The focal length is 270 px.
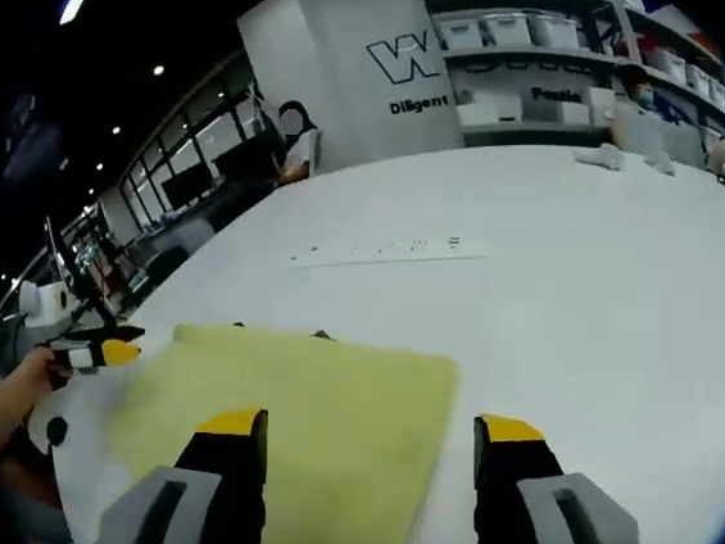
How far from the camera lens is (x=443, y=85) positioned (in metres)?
1.845

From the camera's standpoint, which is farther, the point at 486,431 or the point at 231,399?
the point at 231,399

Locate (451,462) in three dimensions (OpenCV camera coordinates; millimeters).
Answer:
(50, 105, 118)

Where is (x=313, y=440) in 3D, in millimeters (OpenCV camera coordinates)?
(-32, 107, 147)

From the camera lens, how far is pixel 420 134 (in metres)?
2.169

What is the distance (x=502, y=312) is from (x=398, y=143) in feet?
7.936

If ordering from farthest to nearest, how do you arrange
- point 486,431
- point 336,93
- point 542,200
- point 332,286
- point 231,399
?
1. point 336,93
2. point 542,200
3. point 332,286
4. point 231,399
5. point 486,431

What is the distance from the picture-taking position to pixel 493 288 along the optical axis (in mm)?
223

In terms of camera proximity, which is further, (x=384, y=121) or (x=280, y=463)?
(x=384, y=121)

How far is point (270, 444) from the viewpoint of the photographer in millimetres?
151

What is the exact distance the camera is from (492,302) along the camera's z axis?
21.0cm

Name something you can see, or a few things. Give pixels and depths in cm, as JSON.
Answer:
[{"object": "thin white strip", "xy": [389, 249], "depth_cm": 33.4}]

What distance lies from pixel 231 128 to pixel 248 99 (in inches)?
20.11

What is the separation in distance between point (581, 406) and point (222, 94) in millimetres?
4219

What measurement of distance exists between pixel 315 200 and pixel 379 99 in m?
1.998

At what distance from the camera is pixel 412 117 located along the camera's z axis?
2.102 meters

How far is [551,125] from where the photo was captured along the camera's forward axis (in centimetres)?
128.2

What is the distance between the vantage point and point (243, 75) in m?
2.555
